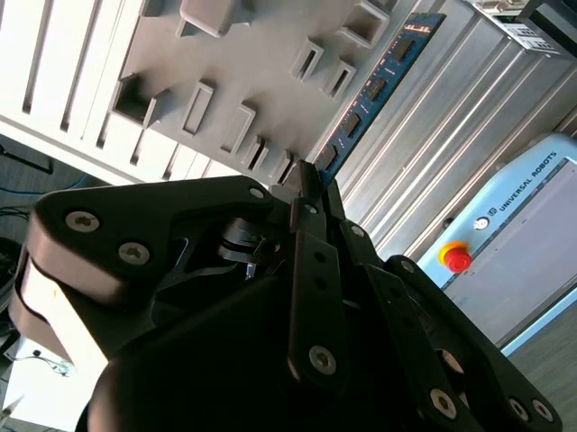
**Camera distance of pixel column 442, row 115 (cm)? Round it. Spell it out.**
thirty-nine centimetres

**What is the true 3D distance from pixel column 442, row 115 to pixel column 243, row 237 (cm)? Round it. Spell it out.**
thirty-five centimetres

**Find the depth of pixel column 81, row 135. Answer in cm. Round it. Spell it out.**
thirty-nine centimetres

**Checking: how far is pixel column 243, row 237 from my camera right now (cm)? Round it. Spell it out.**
eleven centimetres

